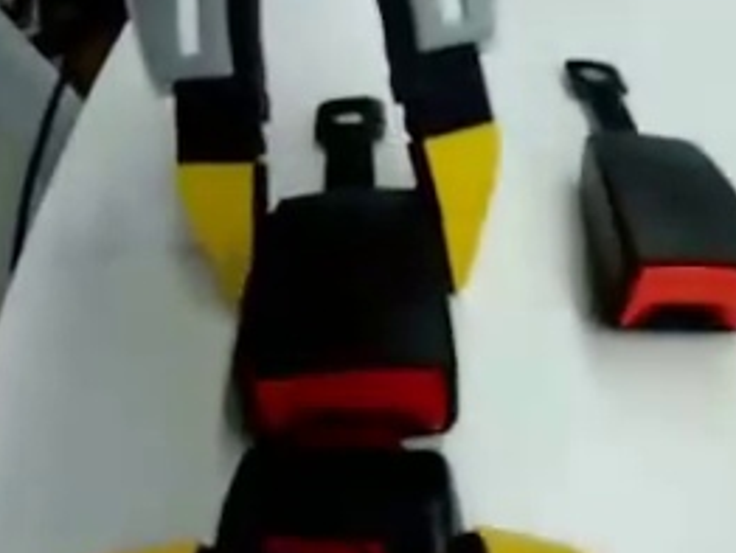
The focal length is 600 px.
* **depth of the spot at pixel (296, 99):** 26.1 centimetres.
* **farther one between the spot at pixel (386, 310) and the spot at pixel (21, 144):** The spot at pixel (21, 144).
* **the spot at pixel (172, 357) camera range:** 16.9 centimetres.
